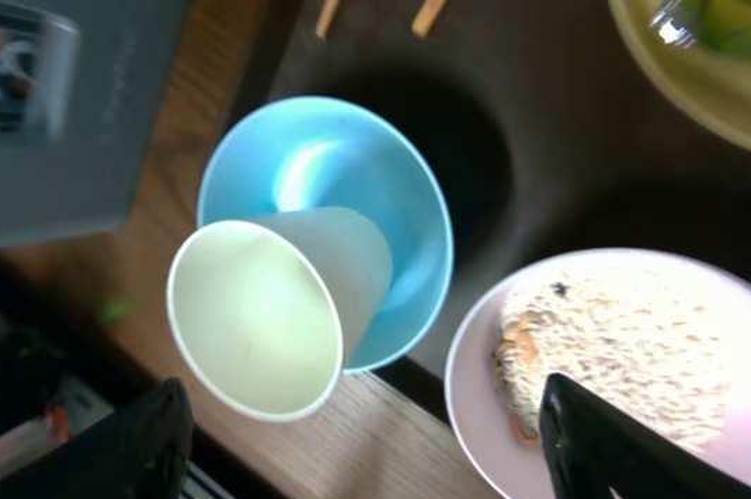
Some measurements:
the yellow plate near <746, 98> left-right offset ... 14 cm to the right
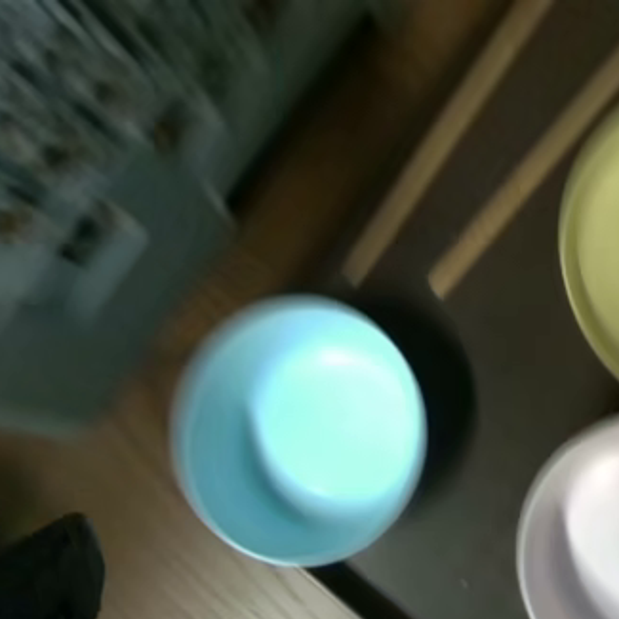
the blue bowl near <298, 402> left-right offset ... 5 cm to the left
